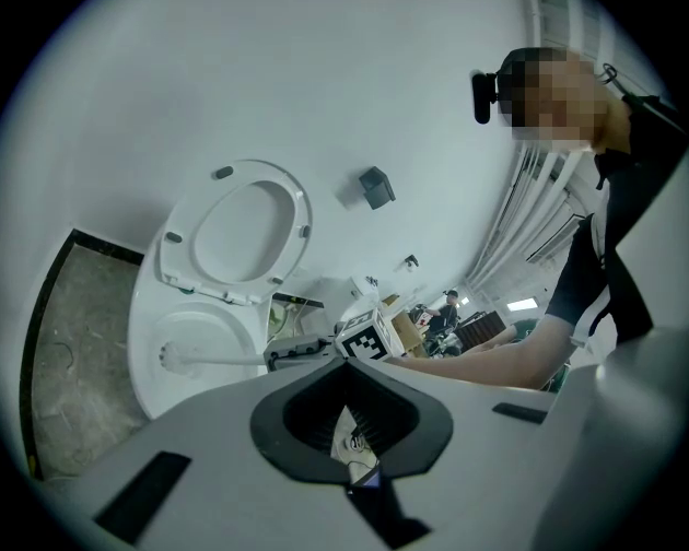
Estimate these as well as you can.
The nearer to the camera, of the point at (342, 280) and the point at (323, 372), is the point at (323, 372).
The camera is separated from the point at (357, 226) by 40.4 inches.
Seen from the camera, the point at (291, 217) lies at a depth of 17.0 inches.
Looking through the camera, the point at (319, 166) is about 24.6 inches away.
